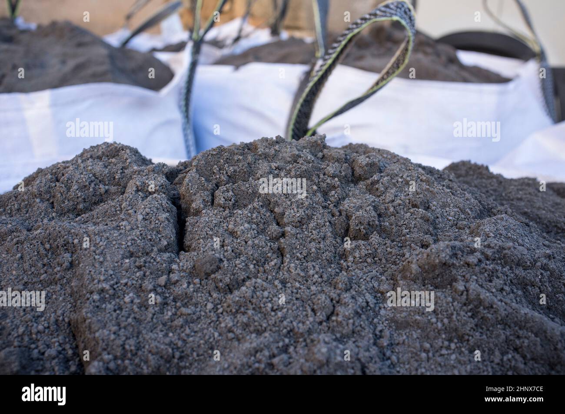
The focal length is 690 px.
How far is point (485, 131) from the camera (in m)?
1.722
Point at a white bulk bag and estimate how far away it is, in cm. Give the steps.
Location: (382, 113)
Endpoints: (196, 102), (549, 119)
Size in pixels = √((549 − 196)² + (119 − 102)²) = 353 px
Real size ≈ 88.0 cm
Depth = focal length × real size ÷ size in pixels = 690 × 88.0 ÷ 353 = 172.0 cm
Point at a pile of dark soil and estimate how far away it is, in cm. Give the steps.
Location: (376, 56)
Endpoints: (218, 60), (507, 81)
Size in pixels = √((507 − 218)² + (81 − 60)²) = 290 px
Real size ≈ 80.1 cm
Depth = focal length × real size ÷ size in pixels = 690 × 80.1 ÷ 290 = 190.6 cm
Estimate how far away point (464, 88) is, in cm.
169.0
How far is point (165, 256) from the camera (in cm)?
100.5
